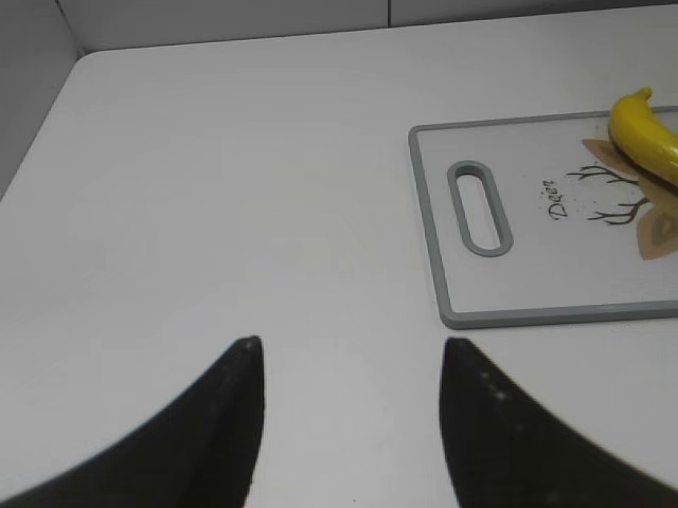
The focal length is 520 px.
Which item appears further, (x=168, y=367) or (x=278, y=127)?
(x=278, y=127)

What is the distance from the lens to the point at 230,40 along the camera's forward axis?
66.6 centimetres

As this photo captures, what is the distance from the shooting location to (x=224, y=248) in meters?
0.444

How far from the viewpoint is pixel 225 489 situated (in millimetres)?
89

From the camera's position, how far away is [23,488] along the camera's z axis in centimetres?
32.9

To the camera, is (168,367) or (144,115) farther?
(144,115)

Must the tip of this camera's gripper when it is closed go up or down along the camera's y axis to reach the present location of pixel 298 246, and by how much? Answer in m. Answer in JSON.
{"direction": "up", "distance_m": 0.026}

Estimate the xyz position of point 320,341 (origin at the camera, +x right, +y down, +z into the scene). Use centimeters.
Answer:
(-1.6, 7.6, 38.1)

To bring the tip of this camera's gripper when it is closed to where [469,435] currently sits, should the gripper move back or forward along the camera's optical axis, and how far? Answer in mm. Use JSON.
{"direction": "back", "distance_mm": 24}

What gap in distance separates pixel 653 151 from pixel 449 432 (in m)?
0.425

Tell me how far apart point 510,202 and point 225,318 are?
0.256 m

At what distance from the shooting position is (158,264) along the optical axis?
17.22 inches

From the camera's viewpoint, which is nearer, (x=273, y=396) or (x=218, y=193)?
(x=273, y=396)

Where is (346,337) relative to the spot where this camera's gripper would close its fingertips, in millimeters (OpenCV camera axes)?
(1, 40, 262)

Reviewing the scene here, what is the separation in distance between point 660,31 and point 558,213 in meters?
0.342

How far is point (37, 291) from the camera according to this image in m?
0.428

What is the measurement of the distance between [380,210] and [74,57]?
45.9 centimetres

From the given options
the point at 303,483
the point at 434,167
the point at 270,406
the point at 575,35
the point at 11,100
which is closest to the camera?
the point at 303,483

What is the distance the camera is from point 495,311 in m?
0.380

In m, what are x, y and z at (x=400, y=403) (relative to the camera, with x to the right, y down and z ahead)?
(0.039, 0.111, 0.348)

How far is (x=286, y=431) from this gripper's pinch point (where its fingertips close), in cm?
24.3

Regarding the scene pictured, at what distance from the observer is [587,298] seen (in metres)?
0.383

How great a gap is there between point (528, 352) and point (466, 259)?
84 mm

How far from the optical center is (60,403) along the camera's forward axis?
364 mm

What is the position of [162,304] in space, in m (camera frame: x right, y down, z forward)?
(-0.142, 0.052, 0.411)

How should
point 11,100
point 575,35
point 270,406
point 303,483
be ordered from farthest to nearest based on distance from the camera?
point 575,35
point 11,100
point 270,406
point 303,483

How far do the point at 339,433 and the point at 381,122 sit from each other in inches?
12.63
